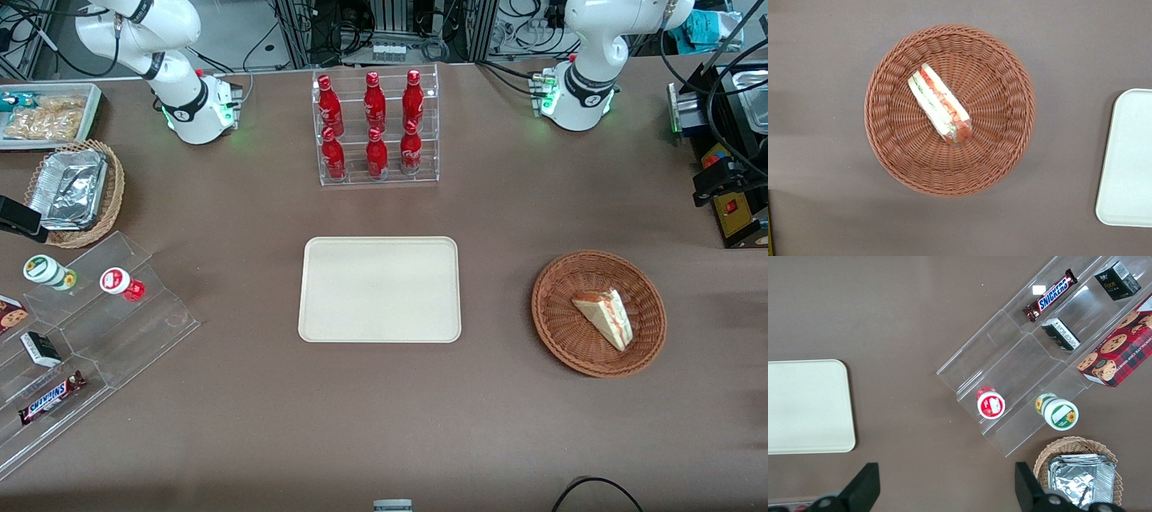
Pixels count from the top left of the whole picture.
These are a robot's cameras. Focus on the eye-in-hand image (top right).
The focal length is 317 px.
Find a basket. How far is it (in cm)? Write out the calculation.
Position in the image: (996, 141)
Edges: (949, 25), (949, 197)
Size in pixels = 197 − 25 = 172 px
Physical size ≈ 29.1 cm
Depth = focal length × physical size / size in pixels = 317 × 29.1 / 172 = 53.6 cm
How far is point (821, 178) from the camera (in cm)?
63.6
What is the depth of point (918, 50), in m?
0.54
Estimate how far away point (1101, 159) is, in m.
0.61
